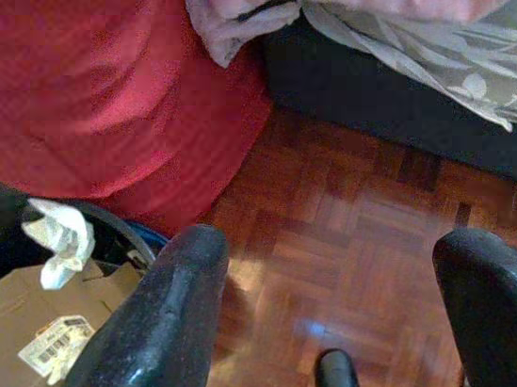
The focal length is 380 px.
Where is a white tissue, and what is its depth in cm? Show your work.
Pixel: (63, 231)
Edge pixels: (48, 201), (73, 274)
Apparent size = sqrt((73 - 48)**2 + (274 - 201)**2) = 77 px
Physical size ~ 8.0 cm
Depth = focal length * physical size / apparent size = 380 * 8.0 / 77 = 39.5 cm
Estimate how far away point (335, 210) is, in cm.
71.9
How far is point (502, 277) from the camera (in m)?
0.07
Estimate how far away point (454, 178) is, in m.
0.73
